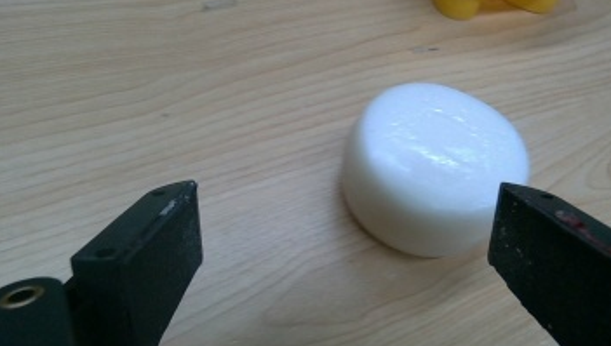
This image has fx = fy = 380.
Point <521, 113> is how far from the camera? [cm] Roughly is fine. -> Maybe 20 centimeters.
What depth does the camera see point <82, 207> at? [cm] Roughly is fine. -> Somewhere near 15 centimeters.
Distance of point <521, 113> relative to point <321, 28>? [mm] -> Estimated: 121 millimeters.
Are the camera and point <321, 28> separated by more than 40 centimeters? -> no
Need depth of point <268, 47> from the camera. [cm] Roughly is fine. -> Close to 21 centimeters.
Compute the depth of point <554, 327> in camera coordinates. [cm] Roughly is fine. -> Point <554, 327> sits about 7 centimeters away.
